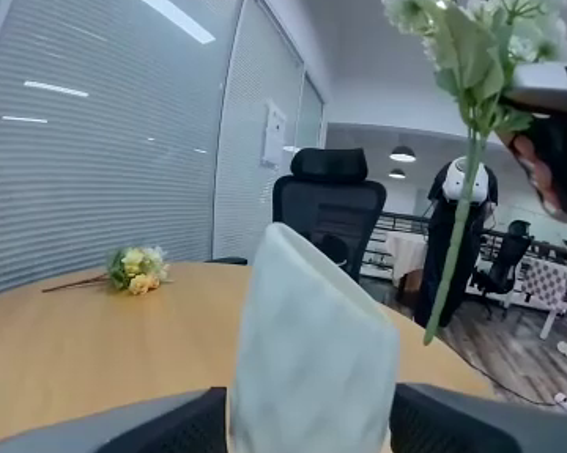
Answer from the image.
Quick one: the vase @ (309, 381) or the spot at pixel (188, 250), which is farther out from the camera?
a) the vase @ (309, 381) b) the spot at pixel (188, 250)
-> b) the spot at pixel (188, 250)
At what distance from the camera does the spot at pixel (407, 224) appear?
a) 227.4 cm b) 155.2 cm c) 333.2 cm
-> c) 333.2 cm
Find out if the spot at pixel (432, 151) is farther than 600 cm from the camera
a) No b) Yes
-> a) No
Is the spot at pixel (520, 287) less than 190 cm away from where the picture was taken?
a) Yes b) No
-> b) No
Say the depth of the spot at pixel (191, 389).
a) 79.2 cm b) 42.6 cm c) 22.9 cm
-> c) 22.9 cm
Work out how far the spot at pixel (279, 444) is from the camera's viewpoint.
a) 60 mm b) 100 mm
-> a) 60 mm
